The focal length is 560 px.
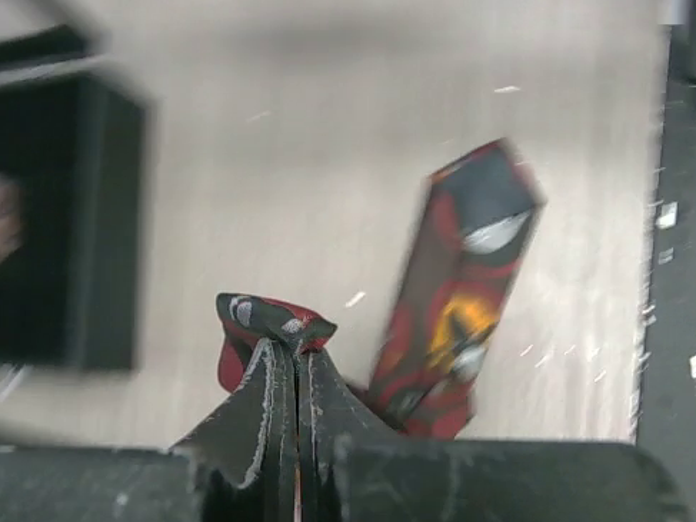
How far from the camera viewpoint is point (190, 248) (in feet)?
1.510

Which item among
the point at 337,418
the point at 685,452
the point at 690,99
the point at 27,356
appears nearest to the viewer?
the point at 337,418

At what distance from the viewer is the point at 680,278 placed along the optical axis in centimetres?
36.9

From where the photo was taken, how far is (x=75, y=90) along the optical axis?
44.4 centimetres

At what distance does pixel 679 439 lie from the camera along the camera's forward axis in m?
0.355

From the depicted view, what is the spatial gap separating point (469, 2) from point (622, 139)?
152mm

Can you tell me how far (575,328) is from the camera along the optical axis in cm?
38.0

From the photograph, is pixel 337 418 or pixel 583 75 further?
pixel 583 75

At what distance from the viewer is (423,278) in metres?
0.409

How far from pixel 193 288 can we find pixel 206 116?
5.79 inches

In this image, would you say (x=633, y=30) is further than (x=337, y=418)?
Yes

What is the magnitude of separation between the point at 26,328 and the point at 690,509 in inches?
19.06

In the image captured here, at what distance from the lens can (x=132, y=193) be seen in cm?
46.1

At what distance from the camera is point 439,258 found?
16.06 inches

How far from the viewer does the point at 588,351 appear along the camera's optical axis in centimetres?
37.6

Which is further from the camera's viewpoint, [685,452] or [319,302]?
[319,302]

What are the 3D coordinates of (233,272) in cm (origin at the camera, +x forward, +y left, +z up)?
(44.7, 9.2, -0.9)

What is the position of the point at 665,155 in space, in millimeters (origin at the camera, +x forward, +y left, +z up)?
(384, -207, 69)

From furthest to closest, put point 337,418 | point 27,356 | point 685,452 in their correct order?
point 27,356 > point 685,452 > point 337,418

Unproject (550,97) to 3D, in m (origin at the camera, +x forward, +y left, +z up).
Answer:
(0.408, -0.142, 0.114)

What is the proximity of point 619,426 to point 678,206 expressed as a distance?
14.7cm

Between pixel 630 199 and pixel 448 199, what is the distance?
4.66 inches

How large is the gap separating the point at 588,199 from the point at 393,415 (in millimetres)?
198
